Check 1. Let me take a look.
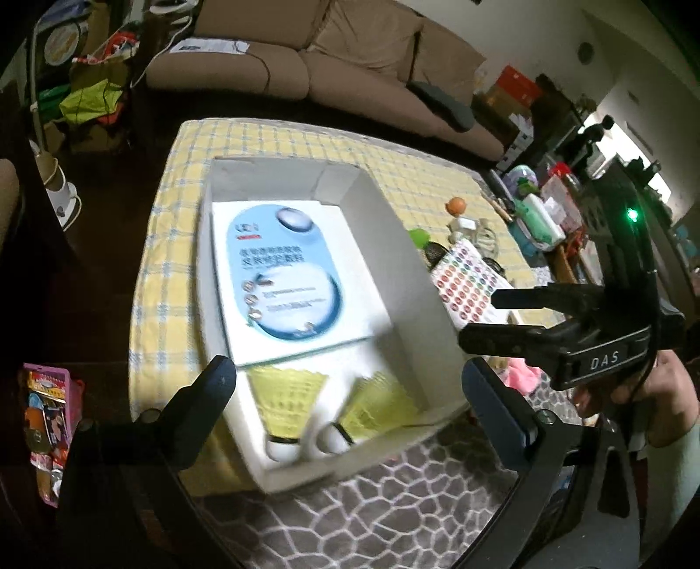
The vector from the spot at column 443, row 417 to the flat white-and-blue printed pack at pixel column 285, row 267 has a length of 7.8 in.
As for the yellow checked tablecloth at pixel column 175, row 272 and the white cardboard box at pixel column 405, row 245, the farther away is the white cardboard box.
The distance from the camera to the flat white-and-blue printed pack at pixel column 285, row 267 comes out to 10.1 in.
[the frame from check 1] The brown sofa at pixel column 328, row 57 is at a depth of 36.9 in.
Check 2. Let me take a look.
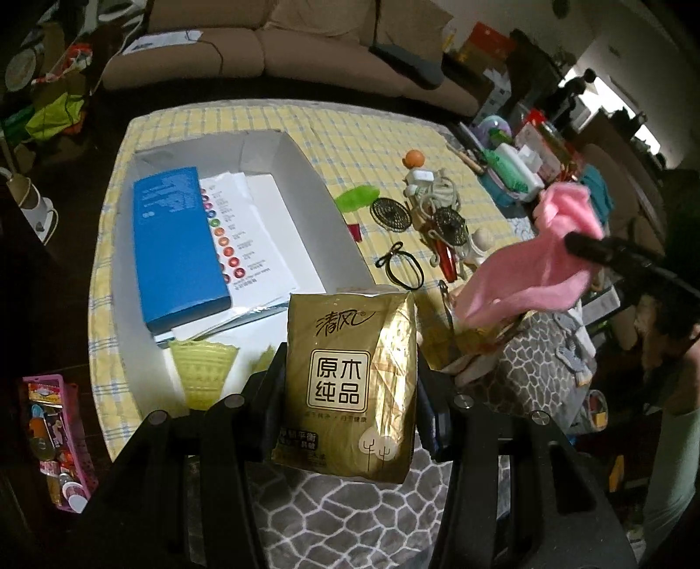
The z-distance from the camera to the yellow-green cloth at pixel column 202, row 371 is 7.1 in.
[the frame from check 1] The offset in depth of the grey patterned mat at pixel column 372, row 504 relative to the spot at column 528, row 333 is 3.1 in.
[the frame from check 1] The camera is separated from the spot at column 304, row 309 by 9.5 in.
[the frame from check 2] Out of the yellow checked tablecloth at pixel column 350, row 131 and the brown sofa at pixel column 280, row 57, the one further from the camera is the brown sofa.
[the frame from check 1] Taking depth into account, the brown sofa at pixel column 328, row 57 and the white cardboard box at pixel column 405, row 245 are 47.9 in apart.
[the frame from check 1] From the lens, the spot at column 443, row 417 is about 7.8 in away.
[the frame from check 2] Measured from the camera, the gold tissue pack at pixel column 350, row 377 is 3.6 in away.
